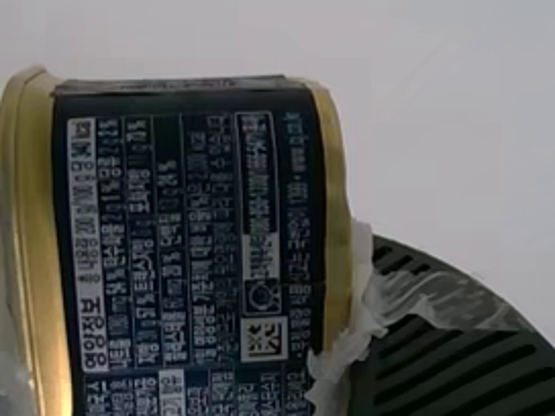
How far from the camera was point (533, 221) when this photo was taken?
0.74 metres

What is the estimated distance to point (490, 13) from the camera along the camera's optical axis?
1.999 feet

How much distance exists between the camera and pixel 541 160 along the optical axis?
687 mm

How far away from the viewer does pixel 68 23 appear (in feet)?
2.29

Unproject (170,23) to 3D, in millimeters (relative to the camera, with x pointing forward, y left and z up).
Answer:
(673, 91, 157)

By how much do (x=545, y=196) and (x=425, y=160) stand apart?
0.364ft

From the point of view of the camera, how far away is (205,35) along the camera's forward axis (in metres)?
0.67

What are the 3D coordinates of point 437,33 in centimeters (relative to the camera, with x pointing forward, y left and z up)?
(63.1, -12.5, 13.7)

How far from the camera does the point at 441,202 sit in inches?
29.45

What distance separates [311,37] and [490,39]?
14.1 centimetres

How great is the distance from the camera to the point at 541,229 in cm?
74.5

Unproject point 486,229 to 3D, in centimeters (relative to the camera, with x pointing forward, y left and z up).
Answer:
(76.1, -19.7, -2.0)

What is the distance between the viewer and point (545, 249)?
0.76 meters

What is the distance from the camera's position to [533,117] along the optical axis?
660 mm
